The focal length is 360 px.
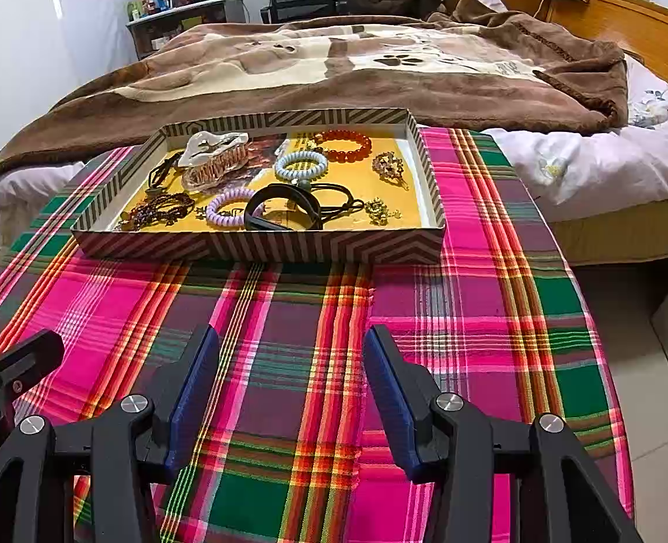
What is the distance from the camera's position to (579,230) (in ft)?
1.81

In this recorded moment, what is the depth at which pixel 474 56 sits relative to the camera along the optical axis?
96.3cm

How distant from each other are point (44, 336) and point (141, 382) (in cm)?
9.7

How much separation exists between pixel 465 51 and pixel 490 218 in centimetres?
102.8

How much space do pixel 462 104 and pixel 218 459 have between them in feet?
2.38

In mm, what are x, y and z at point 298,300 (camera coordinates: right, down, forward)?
(-24, 21, 251)

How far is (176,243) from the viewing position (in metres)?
0.26

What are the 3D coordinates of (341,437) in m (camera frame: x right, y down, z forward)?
(0.006, 0.090, 0.181)

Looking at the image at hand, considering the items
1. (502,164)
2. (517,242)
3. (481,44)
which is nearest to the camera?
(517,242)

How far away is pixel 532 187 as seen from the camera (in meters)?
0.49

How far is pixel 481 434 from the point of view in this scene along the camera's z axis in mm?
69

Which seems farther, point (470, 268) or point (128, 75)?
point (128, 75)

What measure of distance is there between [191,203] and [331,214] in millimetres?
140

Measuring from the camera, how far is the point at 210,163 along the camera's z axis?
0.33 metres

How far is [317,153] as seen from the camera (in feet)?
1.21

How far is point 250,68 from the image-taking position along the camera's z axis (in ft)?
2.69

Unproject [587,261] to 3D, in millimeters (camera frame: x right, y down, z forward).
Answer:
(528, -8, 608)

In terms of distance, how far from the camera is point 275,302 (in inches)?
9.81

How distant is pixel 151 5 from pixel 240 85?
76.67 inches

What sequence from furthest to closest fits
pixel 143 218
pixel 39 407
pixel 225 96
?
1. pixel 225 96
2. pixel 143 218
3. pixel 39 407

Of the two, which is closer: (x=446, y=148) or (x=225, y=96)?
(x=446, y=148)

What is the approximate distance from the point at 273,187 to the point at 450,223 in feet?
0.52
